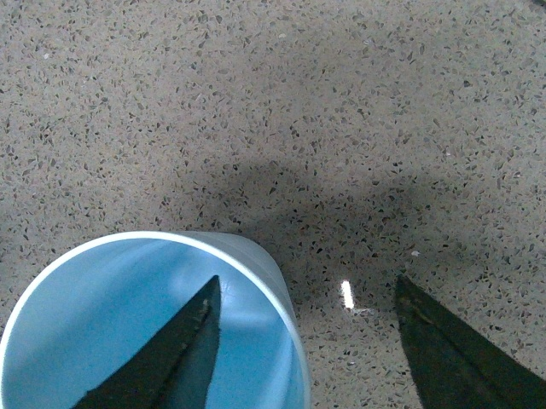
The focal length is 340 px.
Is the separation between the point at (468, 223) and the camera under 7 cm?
nope

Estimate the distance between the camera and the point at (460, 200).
about 14.7 cm

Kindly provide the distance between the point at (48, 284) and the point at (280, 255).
about 9.2 cm

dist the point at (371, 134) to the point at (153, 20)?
about 11.4 cm

